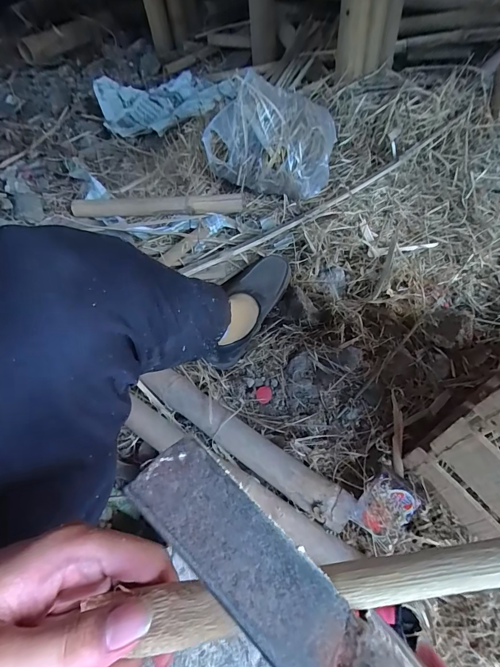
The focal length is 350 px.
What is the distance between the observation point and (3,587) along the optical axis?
0.144 metres

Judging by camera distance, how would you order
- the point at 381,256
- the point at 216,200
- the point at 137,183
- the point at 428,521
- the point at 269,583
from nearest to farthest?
the point at 269,583 → the point at 428,521 → the point at 381,256 → the point at 216,200 → the point at 137,183

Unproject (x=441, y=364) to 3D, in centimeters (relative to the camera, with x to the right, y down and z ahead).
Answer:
(34.3, 5.6, 62.7)

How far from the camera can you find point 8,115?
1.285 m

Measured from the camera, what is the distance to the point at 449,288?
0.726 meters

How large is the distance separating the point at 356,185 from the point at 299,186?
0.139 m

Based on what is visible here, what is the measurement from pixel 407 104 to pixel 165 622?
1104 millimetres

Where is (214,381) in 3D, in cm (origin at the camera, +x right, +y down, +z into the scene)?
(-6.6, 8.8, 63.9)

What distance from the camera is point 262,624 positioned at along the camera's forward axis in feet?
0.366

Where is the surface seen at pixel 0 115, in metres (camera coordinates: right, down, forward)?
(-0.921, -0.802, 1.290)

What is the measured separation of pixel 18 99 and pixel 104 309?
61.64 inches

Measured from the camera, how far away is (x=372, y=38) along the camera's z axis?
101.9 centimetres

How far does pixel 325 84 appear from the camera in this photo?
1106mm

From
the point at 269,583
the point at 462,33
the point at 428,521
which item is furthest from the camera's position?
the point at 462,33

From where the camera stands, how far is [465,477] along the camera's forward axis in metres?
0.409

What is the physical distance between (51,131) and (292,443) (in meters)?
1.332

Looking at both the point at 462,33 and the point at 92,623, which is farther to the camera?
the point at 462,33

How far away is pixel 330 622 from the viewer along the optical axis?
12.1cm

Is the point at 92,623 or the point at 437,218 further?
the point at 437,218

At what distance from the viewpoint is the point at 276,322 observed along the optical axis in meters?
0.710

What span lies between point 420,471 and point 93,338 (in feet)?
1.576

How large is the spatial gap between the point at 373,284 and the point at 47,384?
66.3 centimetres

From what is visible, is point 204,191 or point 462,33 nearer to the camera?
point 204,191
